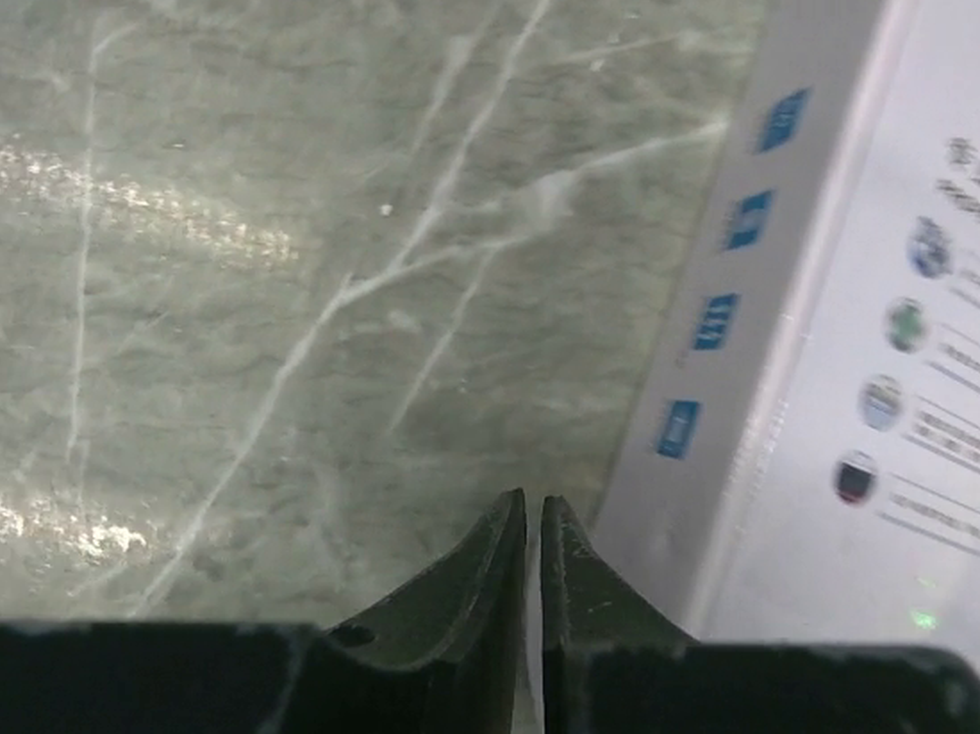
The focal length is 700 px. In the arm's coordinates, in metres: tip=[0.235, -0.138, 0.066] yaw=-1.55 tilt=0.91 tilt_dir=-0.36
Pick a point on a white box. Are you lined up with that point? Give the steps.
White box: at (879, 449)
Where the gripper would land if lowered vertically: (462, 480)
Error right in the image ~ 0.086 m
Error up in the image ~ 0.012 m
Image right, in the arm's axes = (cos(yaw), sin(yaw)) = (cos(-1.55), sin(-1.55)) = (0.021, -1.000)
Image up, in the arm's axes = (-sin(yaw), cos(yaw)) = (1.000, 0.021)
Move = error right * image right + error up * image up = 0.086 * (0.021, -1.000) + 0.012 * (1.000, 0.021) = (0.014, -0.086) m
New position = tip + move = (0.235, -0.138) + (0.014, -0.086) = (0.249, -0.224) m
Length of the move = sqrt(0.014**2 + (-0.086)**2) = 0.087 m
Lined up (within 0.02 m)? 0.087 >= 0.02, so no
